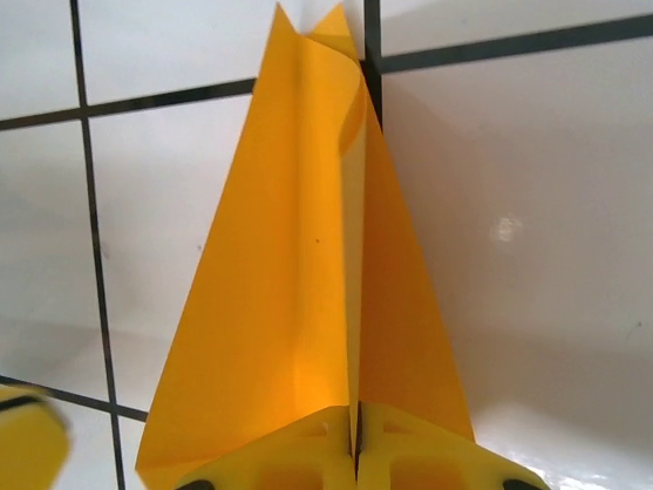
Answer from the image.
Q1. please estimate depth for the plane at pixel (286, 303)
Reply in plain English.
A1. The plane at pixel (286, 303) appears at a camera distance of 12.2 centimetres.

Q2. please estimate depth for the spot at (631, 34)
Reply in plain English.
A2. The spot at (631, 34) appears at a camera distance of 8.2 centimetres.

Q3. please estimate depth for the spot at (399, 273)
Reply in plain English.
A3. The spot at (399, 273) appears at a camera distance of 10.5 centimetres.

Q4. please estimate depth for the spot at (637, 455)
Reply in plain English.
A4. The spot at (637, 455) appears at a camera distance of 8.8 centimetres.

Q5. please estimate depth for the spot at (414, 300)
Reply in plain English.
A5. The spot at (414, 300) appears at a camera distance of 10.5 centimetres.

